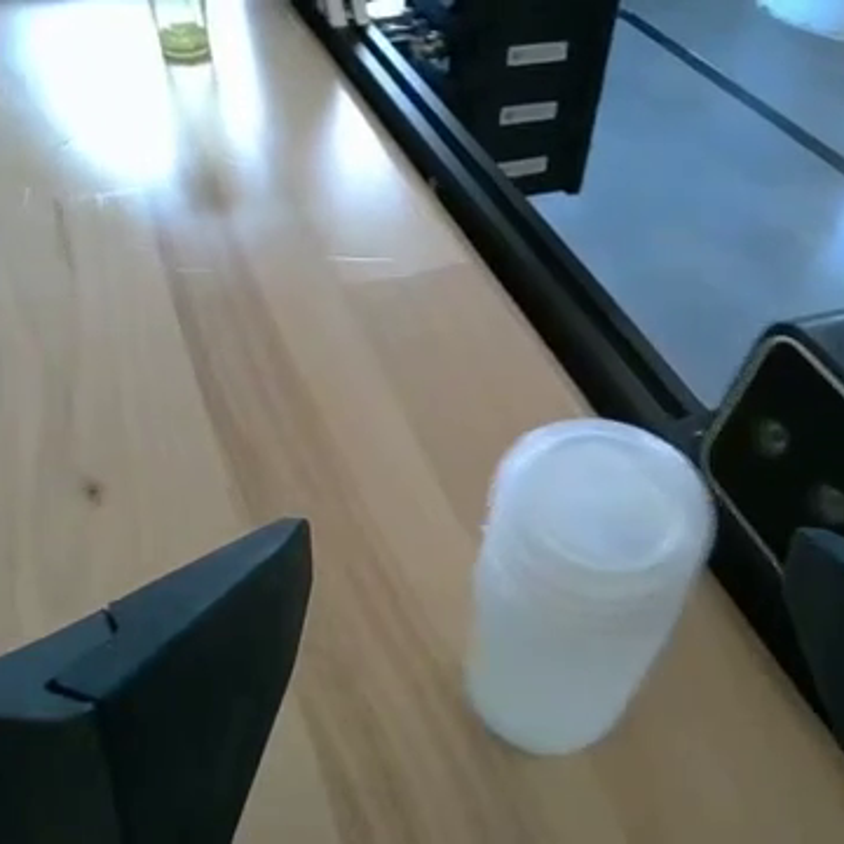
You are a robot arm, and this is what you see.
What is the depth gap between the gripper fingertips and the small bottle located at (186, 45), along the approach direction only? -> about 27.0 cm
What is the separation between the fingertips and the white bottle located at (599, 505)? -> about 1.1 cm
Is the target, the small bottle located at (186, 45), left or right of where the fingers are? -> left
